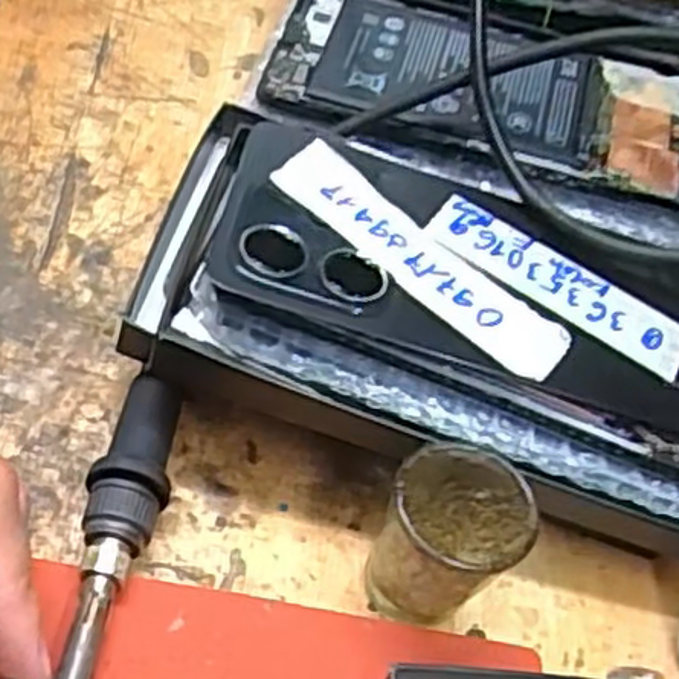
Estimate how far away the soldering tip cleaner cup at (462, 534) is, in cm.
26.4
